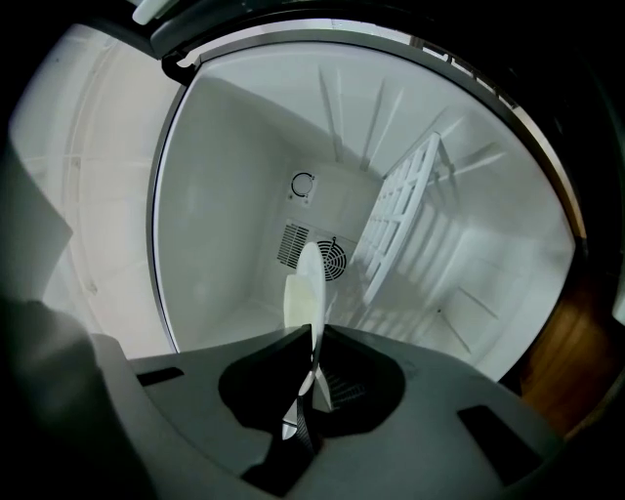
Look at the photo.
Input: Tell me which of the spot at (201, 155) and the spot at (372, 183) is more distant from the lens.
Output: The spot at (372, 183)
Input: What's the distance between the round fan grille @ (332, 258) and the spot at (201, 155)?
Output: 23 centimetres
Input: Need depth of the round fan grille @ (332, 258) from the camera.
Output: 26 centimetres
Input: Calculate the distance from the spot at (287, 158) to the spot at (184, 299).
Output: 27 centimetres
Input: Please tell me the depth of the spot at (414, 242) as seen from the camera.
Output: 23 centimetres
